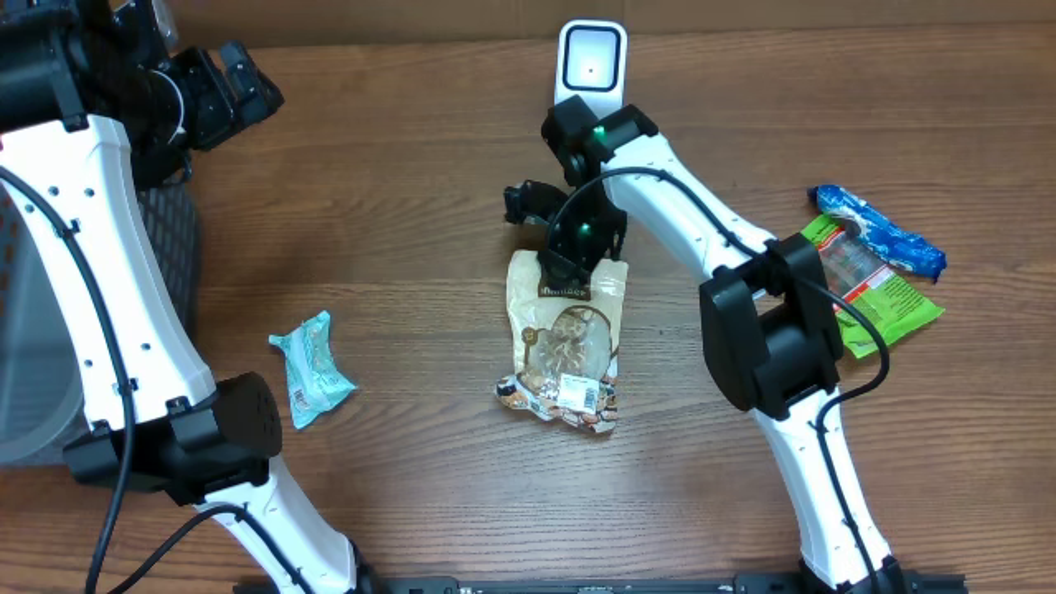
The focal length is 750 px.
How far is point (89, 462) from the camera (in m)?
0.439
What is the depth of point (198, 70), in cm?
58.5
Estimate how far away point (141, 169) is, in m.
0.602
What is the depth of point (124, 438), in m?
0.491
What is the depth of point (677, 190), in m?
0.635
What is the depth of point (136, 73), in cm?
52.4
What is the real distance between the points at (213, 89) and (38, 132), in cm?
18.3
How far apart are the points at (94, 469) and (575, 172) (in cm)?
45.9
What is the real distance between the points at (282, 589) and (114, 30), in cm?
45.6
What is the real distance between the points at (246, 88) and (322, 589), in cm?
42.7
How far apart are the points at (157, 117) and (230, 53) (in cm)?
10.0
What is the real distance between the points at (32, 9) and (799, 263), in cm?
54.1
